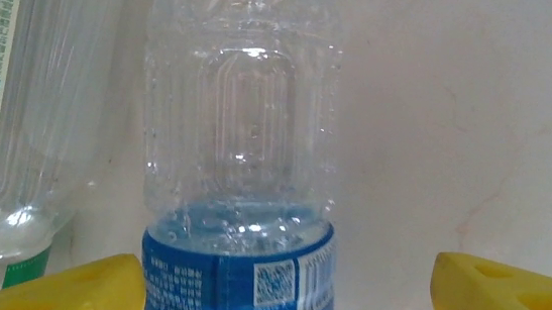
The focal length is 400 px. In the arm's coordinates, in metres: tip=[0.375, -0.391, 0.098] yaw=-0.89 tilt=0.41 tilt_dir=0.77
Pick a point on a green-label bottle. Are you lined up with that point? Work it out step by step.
Green-label bottle: at (7, 87)
Spot straight below the gripper: (288, 252)
Gap right in the image: about -0.078 m
Gap up in the image: about 0.047 m
Image right, in the arm's axes = (cos(yaw), sin(yaw)) = (cos(-0.89), sin(-0.89)) = (0.629, -0.777)
Image up, in the arm's axes = (-sin(yaw), cos(yaw)) = (0.777, 0.629)
Move = gap right * image right + gap up * image up = -0.078 * (0.629, -0.777) + 0.047 * (0.777, 0.629) = (-0.013, 0.090) m
New position = tip + move = (0.375, -0.391) + (-0.013, 0.090) = (0.362, -0.301) m
Length of the move = sqrt((-0.013)^2 + 0.090^2) = 0.091 m
Lined up (within 0.02 m)? 0.091 >= 0.02, so no
